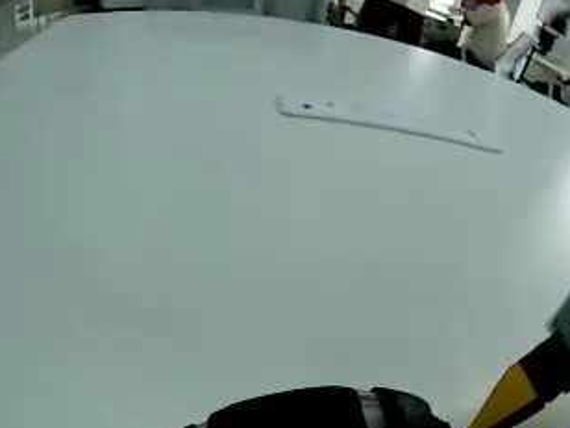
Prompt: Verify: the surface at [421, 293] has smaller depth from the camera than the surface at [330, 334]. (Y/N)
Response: N

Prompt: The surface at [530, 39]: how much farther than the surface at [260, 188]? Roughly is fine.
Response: 228 cm

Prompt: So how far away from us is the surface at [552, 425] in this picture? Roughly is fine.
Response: 16 cm

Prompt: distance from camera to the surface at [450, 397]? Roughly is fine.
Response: 17 cm

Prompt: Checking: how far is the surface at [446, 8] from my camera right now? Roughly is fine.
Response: 340 cm

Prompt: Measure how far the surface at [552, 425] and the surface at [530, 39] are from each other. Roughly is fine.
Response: 342 cm

